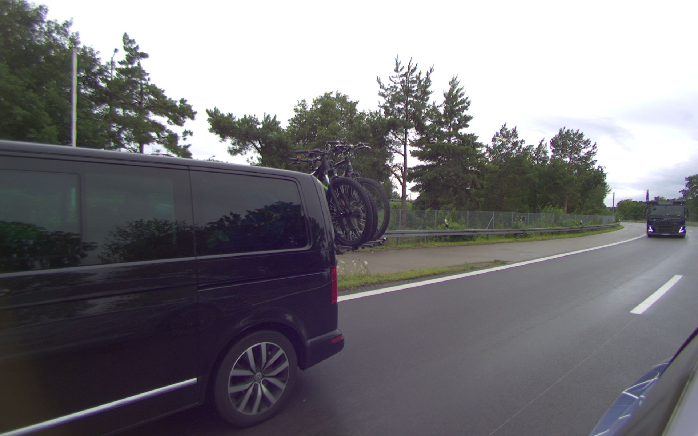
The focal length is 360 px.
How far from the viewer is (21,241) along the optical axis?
2046 millimetres

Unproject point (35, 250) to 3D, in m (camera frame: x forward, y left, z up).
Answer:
(2.01, 1.72, -0.19)

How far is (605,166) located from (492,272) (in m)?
61.2

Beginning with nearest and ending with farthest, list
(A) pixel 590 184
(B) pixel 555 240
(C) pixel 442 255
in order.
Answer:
(C) pixel 442 255
(B) pixel 555 240
(A) pixel 590 184

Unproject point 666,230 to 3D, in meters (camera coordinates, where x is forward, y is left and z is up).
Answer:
(29.68, -26.52, -1.33)

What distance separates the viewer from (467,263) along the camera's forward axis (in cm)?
1182

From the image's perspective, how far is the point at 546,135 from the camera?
42266 millimetres

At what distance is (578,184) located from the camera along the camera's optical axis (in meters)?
48.5

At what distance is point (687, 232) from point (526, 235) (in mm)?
15064

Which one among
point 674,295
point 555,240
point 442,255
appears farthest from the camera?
point 555,240

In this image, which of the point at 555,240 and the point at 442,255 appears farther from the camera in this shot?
the point at 555,240

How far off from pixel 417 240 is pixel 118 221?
1756 cm

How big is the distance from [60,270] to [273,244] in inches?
49.4

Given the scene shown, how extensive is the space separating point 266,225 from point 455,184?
1021 inches

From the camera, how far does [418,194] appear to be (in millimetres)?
27925

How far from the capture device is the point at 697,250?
54.3 ft

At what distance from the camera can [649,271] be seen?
10000mm

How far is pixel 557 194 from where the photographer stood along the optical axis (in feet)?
137

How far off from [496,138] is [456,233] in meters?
18.8

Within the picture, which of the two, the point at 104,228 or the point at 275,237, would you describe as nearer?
the point at 104,228

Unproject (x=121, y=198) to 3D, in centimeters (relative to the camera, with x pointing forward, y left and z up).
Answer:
(216, 133, 9)

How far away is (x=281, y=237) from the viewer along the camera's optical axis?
2.79 meters
